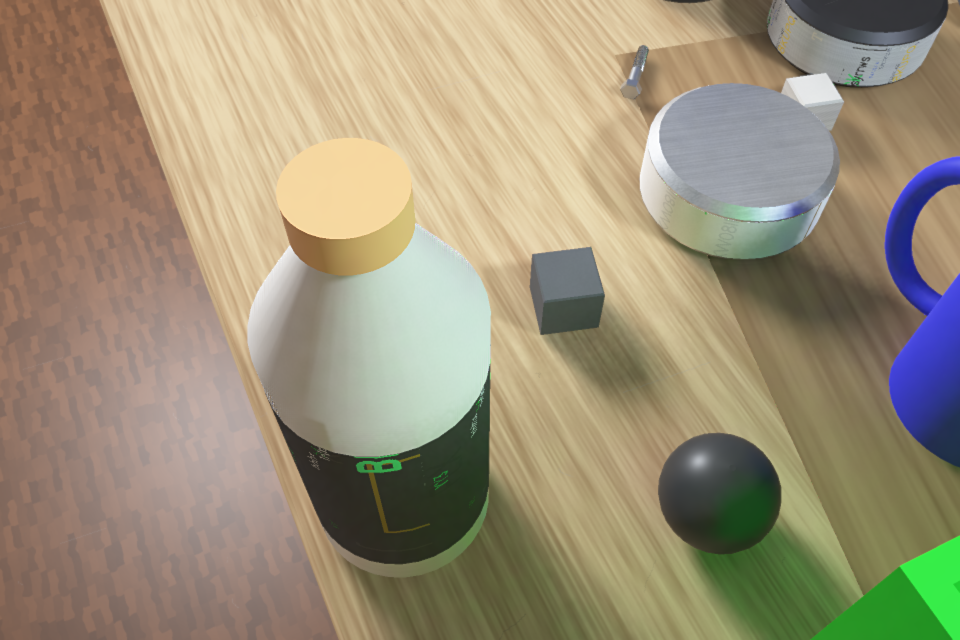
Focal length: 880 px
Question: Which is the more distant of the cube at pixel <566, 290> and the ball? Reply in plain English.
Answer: Between the ball and the cube at pixel <566, 290>, the one that lies farther from the camera is the cube.

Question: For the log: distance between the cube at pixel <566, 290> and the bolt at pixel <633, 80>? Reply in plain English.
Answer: The estimated distance from the bolt at pixel <633, 80> to the cube at pixel <566, 290> is 6.0 in.

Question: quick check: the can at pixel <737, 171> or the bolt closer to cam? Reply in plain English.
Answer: Looking at the can at pixel <737, 171> and the bolt, what sits nearer the lens is the can.

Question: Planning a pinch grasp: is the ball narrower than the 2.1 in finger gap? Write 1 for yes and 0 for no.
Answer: 1

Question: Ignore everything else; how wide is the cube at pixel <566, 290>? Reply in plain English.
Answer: A grasp on the cube at pixel <566, 290> requires a jaw opening of about 1.2 in.

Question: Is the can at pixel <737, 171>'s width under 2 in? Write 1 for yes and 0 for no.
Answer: 0

